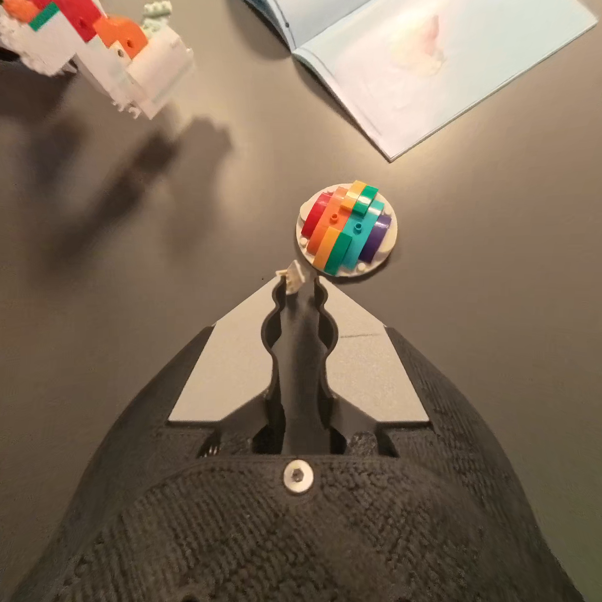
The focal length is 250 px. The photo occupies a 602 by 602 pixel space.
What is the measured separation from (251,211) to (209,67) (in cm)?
14.2

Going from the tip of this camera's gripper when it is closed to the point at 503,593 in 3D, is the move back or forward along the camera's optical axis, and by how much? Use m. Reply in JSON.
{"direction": "back", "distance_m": 0.116}

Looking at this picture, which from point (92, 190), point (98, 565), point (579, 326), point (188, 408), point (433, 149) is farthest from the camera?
point (92, 190)

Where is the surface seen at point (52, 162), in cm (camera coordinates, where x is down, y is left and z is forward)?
(-11.6, 20.9, 21.2)

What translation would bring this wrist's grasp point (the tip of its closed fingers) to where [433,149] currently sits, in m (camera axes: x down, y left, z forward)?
(-0.091, -0.092, 0.021)

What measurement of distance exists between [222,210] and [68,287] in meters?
0.127

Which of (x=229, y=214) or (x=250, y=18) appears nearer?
(x=229, y=214)

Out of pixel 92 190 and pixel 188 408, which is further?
pixel 92 190

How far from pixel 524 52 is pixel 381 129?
11.5 centimetres

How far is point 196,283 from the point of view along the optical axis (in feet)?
0.577

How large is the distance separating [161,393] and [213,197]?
0.519 feet

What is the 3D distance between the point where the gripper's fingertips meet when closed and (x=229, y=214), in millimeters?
77

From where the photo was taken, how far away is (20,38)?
119 millimetres

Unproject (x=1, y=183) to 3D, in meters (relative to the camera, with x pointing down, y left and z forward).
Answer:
(-0.099, 0.254, 0.214)

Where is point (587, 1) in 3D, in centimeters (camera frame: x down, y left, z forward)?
(-21.6, -20.7, 18.2)

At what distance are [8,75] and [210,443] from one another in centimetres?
39.9

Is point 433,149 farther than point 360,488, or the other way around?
point 433,149

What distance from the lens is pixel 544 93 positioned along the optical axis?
172 mm

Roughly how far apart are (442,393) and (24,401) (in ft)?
0.837

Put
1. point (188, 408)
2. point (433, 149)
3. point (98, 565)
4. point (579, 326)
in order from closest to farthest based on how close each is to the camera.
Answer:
point (98, 565), point (188, 408), point (579, 326), point (433, 149)

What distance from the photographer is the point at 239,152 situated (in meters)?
0.193

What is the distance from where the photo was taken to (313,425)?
14.9 centimetres

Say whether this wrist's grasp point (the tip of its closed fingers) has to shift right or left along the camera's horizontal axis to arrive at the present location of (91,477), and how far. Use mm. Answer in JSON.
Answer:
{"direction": "left", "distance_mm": 44}

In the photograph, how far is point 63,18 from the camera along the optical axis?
124 mm

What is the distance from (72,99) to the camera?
8.81 inches

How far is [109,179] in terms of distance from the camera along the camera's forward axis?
0.202m

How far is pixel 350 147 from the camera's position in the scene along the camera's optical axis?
0.182 m
